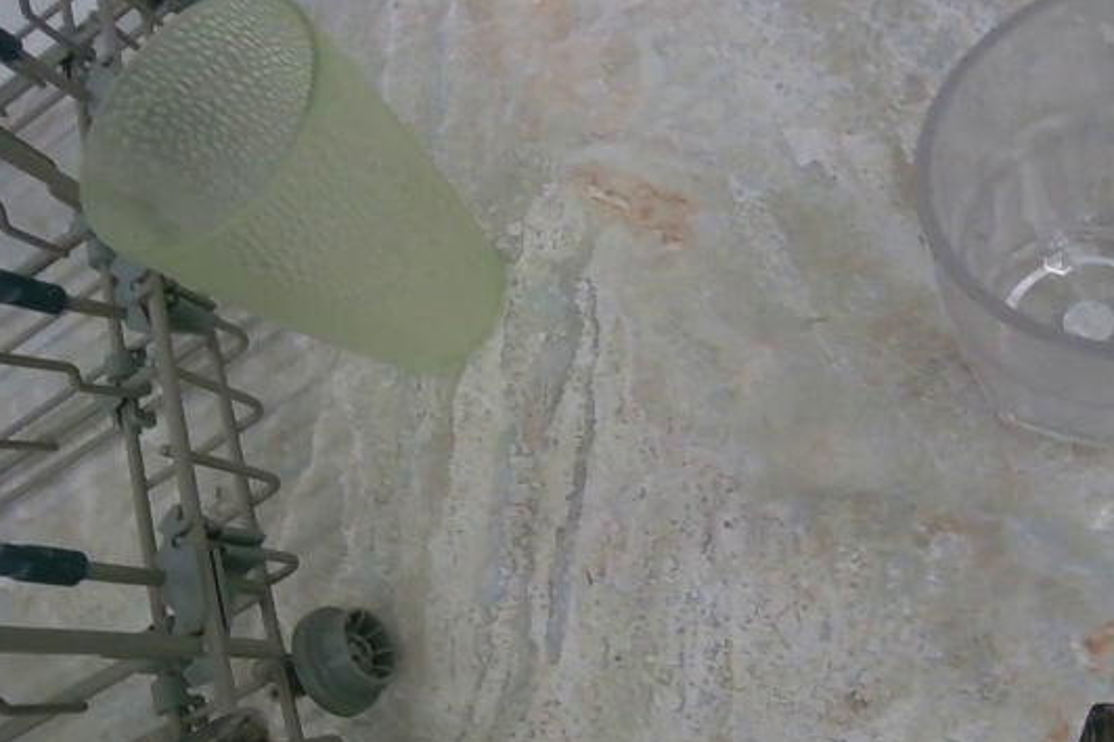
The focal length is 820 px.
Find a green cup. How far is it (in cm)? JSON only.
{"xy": [390, 260], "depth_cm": 23.7}
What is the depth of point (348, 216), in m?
0.22
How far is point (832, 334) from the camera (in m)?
0.26
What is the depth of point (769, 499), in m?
0.25
